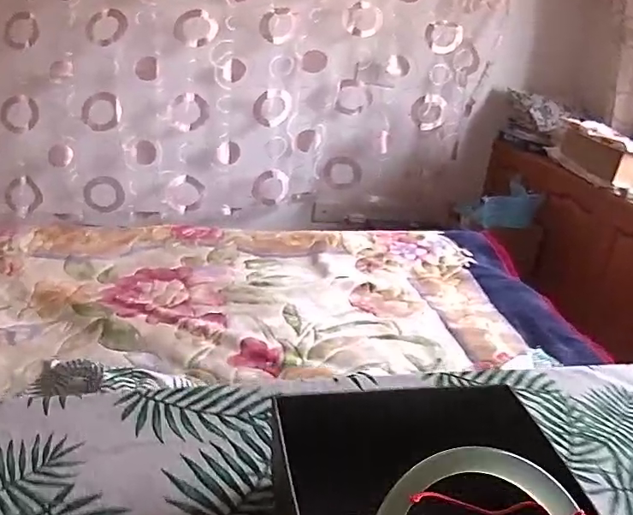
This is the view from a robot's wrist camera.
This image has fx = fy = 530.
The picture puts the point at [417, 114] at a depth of 2.06 m.
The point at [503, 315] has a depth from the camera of 1.13 m.
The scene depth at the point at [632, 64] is 1.77 m.
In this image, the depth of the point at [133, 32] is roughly 1.72 m.
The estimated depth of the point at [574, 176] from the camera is 1.72 m.
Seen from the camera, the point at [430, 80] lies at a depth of 2.02 m.
